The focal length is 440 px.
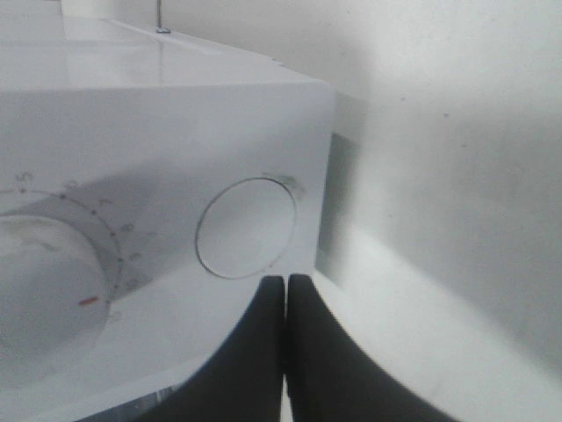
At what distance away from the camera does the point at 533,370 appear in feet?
0.360

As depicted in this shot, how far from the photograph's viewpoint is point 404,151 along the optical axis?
5.38 inches

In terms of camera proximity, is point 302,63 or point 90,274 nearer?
point 90,274

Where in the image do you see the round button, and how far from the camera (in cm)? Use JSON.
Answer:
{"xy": [247, 229], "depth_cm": 13.6}

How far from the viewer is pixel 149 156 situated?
11.3cm

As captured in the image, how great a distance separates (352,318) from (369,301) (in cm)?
1.5

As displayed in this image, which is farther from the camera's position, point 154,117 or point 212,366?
point 154,117

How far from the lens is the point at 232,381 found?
70mm

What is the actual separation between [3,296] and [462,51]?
4.79 inches

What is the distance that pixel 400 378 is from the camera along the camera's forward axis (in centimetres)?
15.2

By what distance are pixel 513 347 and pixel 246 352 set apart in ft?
0.245

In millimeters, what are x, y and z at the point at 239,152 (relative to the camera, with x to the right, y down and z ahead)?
(-12, -12, 125)

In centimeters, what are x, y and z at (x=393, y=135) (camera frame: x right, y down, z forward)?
(3.6, -1.8, 13.9)

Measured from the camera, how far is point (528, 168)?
104 millimetres

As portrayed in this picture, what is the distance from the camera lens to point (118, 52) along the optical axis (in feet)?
0.520

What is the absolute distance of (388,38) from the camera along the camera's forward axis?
5.35 inches

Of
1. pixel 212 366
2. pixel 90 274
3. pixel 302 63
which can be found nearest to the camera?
pixel 212 366

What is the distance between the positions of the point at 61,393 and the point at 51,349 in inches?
1.32
